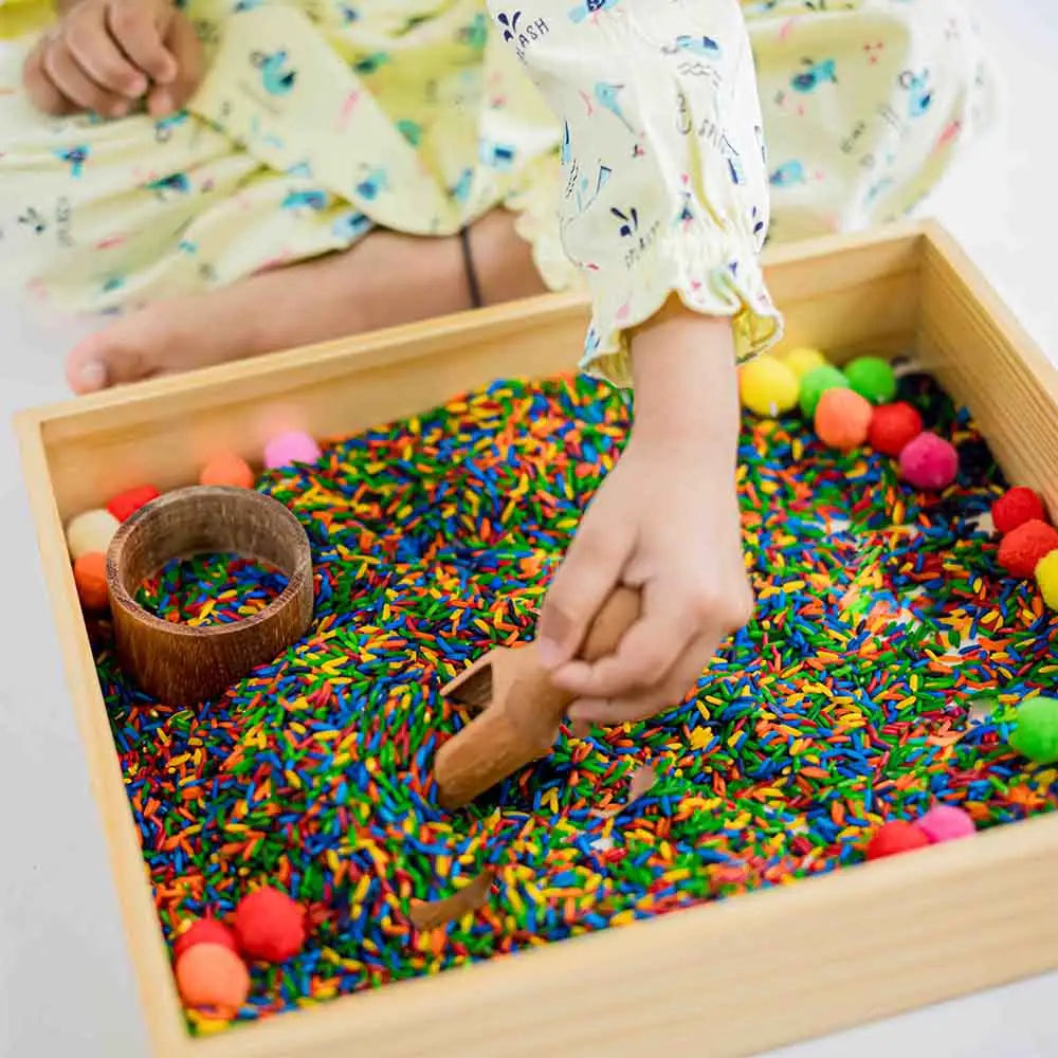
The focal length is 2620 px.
Q1. how wide the small wooden bowl is? Report lengths in cm.
A1. 7.7

Q2. Would a ruler show the orange pom pom seen at (213, 979) as wider than 1 centimeter? Yes or no?
A2. yes

Q3. Not the pixel distance, the real one: how far is the wooden scoop seen at (516, 707) from the red pom pom seen at (270, 926)? Report lengths in cm.
A3. 10.7

Q4. What gripper opening do I need for the wooden scoop? Report lengths in cm.
A4. 3.8

Q5. Could you tell me whether the red pom pom seen at (270, 926) would fit into a gap 1 centimeter wide? Yes or no?
A5. no

Q6. Q: distance between the orange pom pom seen at (213, 979) and the small wooden bowl seen at (189, 536)? Report lengths in cm.
A6. 21.4

Q7. Which of the two, the wooden scoop or the small wooden bowl, is further from the camera?
A7. small wooden bowl

